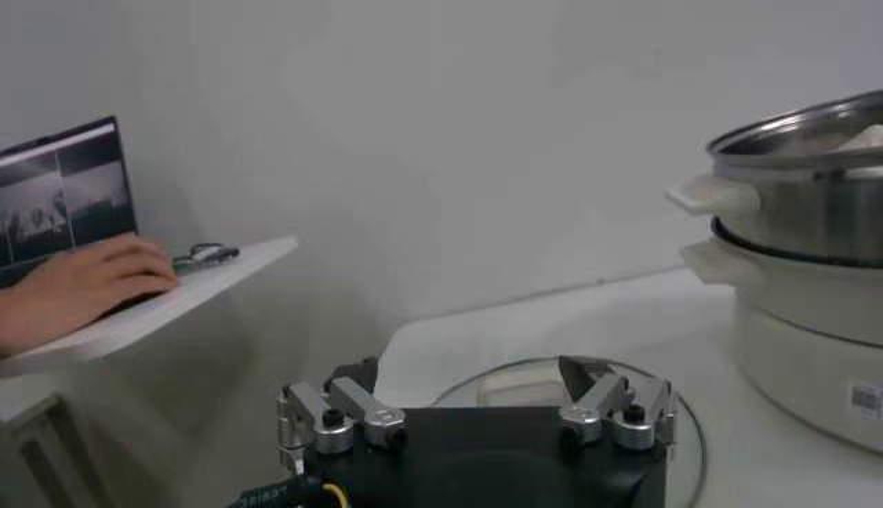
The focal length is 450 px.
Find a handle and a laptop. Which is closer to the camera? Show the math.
Handle: at (709, 195), depth: about 35.1 cm
Laptop: at (65, 192), depth: about 74.0 cm
Comparison: 35.1 < 74.0
Answer: handle
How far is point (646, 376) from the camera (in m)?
0.470
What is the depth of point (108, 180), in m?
0.719
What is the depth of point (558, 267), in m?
0.742
